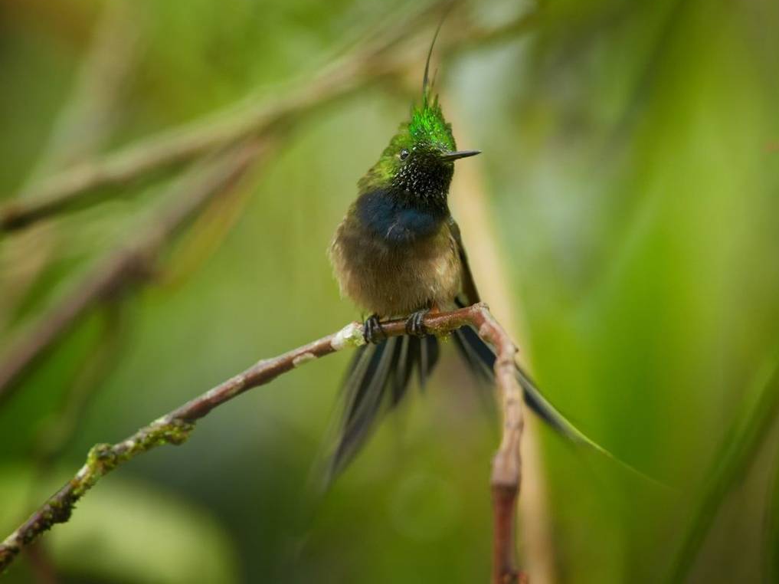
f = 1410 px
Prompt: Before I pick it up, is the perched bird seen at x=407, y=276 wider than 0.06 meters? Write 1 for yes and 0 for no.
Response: 0

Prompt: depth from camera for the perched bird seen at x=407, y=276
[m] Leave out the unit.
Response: 0.309

